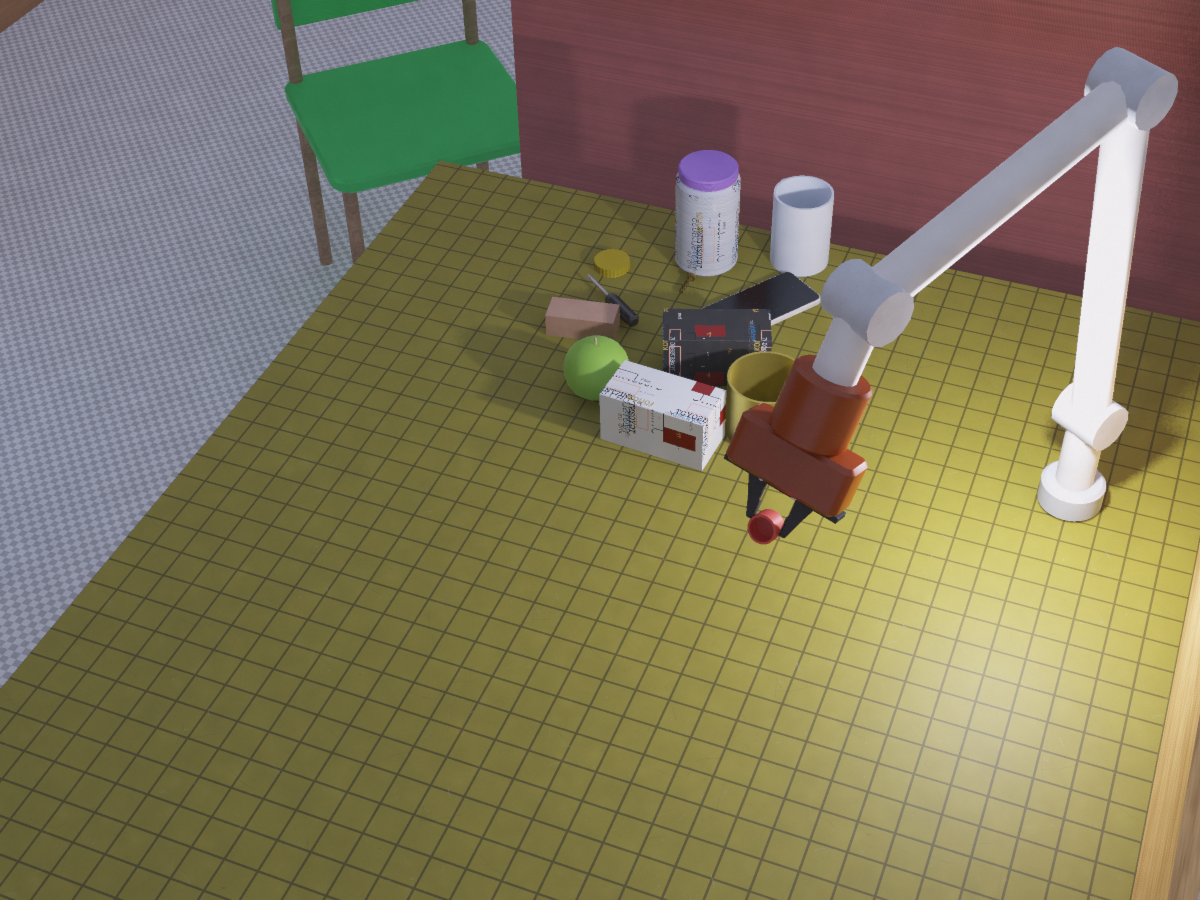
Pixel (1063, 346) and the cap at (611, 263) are 0.58 meters apart.
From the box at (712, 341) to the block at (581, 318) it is 0.19 meters.
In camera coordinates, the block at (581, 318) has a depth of 2.05 meters.
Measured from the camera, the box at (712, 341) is 1.95 meters away.
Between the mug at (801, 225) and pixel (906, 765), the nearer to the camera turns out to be pixel (906, 765).
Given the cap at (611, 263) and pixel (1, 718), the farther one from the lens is the cap at (611, 263).
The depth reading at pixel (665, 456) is 1.91 meters.
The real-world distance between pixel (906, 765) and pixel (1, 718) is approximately 0.89 meters.
